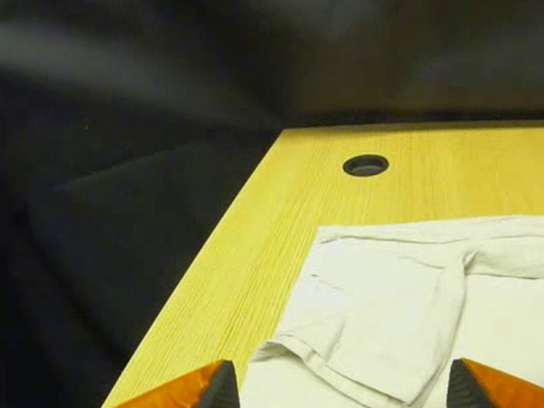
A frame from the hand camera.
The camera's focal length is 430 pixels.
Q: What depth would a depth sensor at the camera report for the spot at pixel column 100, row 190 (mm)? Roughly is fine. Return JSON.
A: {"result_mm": 613}
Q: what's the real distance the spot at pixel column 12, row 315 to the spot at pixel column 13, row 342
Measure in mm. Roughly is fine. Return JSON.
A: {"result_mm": 46}
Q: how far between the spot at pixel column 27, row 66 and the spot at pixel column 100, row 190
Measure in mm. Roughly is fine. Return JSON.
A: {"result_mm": 240}
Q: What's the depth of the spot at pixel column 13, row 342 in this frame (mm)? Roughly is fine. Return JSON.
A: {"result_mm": 505}
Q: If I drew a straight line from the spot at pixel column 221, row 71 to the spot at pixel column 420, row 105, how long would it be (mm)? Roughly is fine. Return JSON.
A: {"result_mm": 268}
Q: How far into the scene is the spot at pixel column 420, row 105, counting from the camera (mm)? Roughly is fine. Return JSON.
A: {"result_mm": 512}
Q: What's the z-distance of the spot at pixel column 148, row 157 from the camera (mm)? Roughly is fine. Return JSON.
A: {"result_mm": 605}
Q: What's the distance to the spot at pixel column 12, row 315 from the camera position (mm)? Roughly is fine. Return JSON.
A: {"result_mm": 518}
